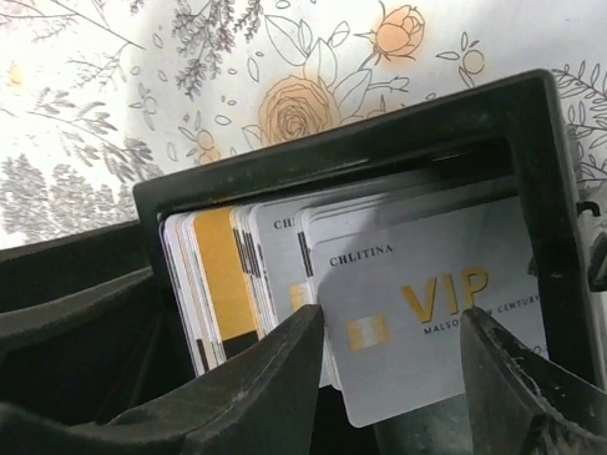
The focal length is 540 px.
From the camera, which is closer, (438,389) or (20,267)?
(438,389)

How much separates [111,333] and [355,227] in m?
0.08

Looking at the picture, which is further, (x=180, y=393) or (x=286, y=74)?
(x=286, y=74)

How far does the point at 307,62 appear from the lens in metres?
0.21

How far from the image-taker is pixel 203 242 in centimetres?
15.9

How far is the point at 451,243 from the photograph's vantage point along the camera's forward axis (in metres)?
0.14

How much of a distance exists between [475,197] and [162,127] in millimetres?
172

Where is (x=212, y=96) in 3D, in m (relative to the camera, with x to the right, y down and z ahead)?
(-0.038, -0.056, 0.246)

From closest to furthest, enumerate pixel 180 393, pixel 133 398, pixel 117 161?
pixel 180 393
pixel 133 398
pixel 117 161

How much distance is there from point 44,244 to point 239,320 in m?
0.09

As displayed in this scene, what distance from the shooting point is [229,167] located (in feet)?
0.50

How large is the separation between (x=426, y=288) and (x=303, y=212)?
0.130 ft

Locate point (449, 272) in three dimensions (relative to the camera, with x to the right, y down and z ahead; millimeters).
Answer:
(40, 12, 145)

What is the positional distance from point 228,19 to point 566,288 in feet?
0.59

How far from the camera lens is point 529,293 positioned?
0.14m

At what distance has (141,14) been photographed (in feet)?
0.86

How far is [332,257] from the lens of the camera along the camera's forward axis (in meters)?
0.15

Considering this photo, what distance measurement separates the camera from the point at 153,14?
0.26m

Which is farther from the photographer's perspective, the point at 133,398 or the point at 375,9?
the point at 375,9

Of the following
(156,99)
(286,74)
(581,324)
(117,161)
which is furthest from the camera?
(117,161)

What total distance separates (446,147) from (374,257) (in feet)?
0.13

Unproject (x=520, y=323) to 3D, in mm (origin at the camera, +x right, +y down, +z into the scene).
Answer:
(62, 27, 145)

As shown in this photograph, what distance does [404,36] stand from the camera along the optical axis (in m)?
0.19
